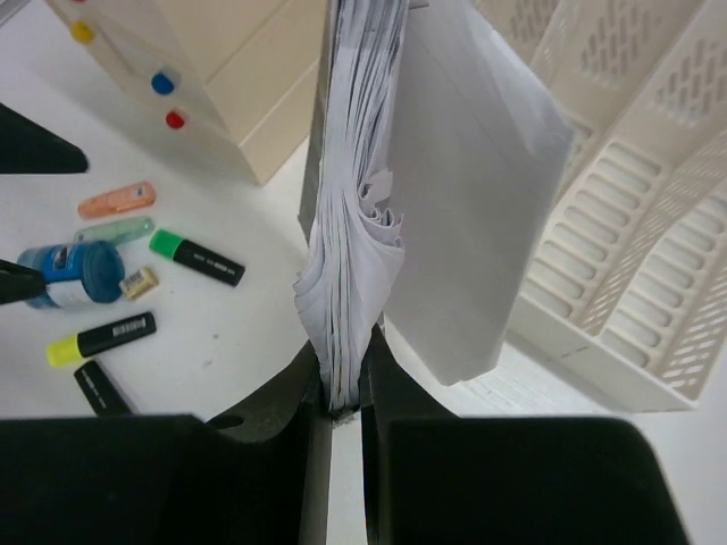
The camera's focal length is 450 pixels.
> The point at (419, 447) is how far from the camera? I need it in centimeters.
3.2
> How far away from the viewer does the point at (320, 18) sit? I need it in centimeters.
41.3
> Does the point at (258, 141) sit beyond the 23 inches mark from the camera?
No
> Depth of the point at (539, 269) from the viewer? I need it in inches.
17.5
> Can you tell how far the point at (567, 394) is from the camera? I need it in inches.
16.2
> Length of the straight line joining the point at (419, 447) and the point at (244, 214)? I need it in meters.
0.483
